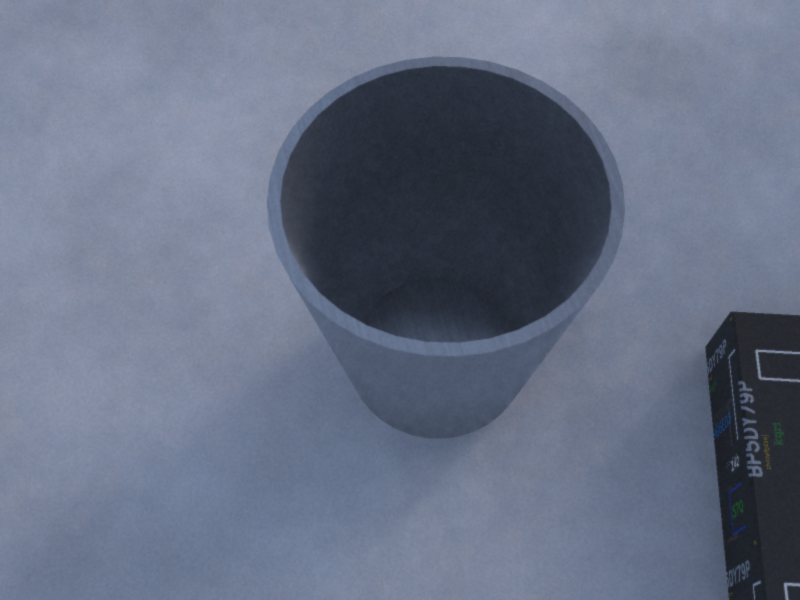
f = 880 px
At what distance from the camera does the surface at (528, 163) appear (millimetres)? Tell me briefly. Close to 227 millimeters.
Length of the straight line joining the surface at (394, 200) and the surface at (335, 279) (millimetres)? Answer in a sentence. I get 28 millimeters.
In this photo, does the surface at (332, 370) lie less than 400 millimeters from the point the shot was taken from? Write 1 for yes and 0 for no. 1
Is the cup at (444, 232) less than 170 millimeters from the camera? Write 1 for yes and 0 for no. 0
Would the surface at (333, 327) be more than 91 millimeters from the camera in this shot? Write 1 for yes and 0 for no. 1
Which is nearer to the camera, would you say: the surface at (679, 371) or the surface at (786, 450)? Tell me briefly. Closer: the surface at (786, 450)
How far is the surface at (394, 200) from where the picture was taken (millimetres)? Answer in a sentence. Its depth is about 249 millimeters.
